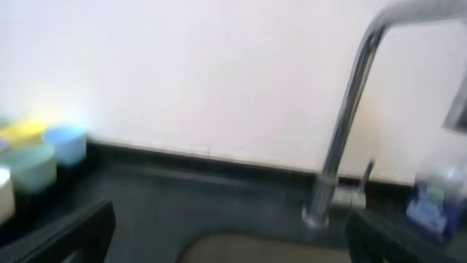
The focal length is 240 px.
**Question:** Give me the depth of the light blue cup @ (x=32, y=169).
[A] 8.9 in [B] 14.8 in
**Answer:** [B]

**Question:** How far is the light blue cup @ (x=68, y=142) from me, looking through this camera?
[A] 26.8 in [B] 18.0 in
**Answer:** [B]

